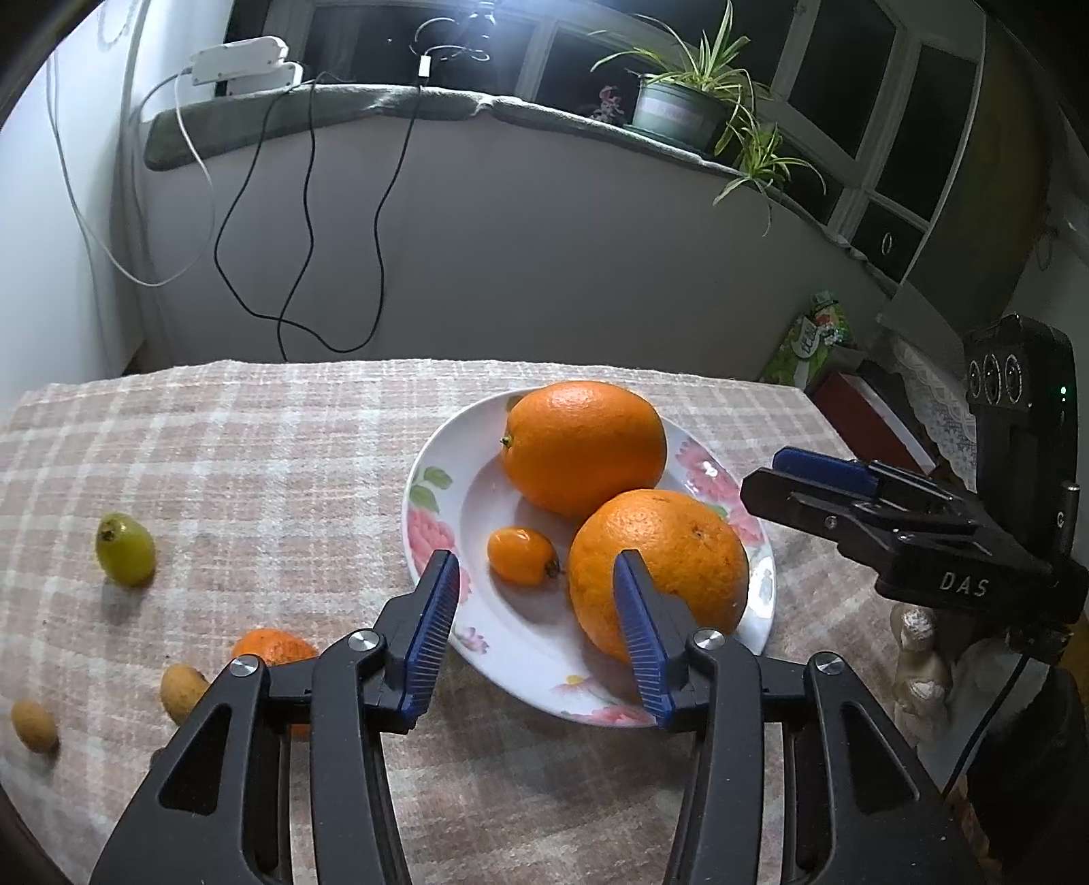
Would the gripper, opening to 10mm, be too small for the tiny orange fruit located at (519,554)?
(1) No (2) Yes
2
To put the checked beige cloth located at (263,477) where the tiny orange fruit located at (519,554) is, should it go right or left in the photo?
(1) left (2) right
2
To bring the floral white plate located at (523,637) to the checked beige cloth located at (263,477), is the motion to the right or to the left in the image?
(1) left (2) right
1
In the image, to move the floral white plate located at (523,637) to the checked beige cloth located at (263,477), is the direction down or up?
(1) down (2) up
2
